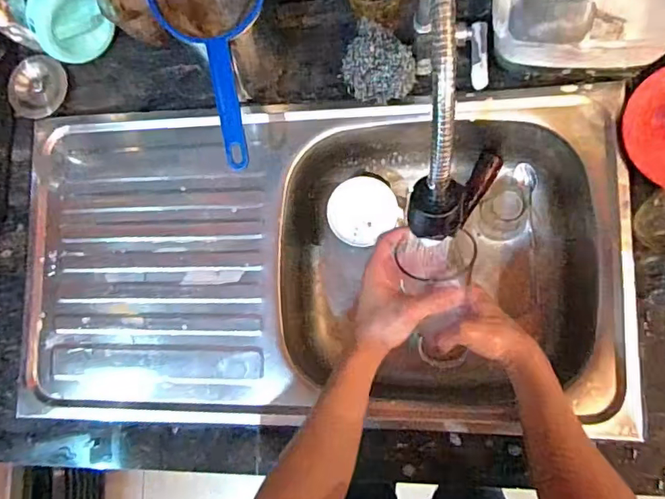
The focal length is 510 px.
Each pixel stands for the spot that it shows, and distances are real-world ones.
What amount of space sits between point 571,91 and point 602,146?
7.4 centimetres

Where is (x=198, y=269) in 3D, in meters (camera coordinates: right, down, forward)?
(-0.170, 0.026, 0.638)

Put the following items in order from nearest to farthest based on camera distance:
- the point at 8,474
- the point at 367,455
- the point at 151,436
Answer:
the point at 367,455, the point at 151,436, the point at 8,474

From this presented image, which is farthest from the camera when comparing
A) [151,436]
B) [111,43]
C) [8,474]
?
[8,474]

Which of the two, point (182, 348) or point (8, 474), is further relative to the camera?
point (8, 474)

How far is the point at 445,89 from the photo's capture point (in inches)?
13.80

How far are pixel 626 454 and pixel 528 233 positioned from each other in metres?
0.299

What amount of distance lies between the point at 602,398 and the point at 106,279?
61.3cm

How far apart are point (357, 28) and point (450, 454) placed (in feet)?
1.665

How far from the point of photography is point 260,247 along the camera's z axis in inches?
25.38

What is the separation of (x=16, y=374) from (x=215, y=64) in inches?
18.70

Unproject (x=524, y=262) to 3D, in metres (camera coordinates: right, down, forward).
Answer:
(0.266, 0.019, 0.702)

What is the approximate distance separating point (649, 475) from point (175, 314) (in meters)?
0.568

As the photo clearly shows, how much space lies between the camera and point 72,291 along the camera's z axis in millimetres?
663

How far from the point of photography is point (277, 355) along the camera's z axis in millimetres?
613

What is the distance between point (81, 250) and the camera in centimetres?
67.6

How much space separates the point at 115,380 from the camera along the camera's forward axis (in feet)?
2.048

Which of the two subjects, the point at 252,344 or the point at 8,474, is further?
the point at 8,474

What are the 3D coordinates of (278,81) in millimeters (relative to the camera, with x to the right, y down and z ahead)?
(-71, -219, 681)

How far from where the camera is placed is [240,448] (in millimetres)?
599

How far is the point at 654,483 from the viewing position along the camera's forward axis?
1.716 ft

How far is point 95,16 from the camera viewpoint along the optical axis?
2.185ft

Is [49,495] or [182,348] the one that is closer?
[182,348]
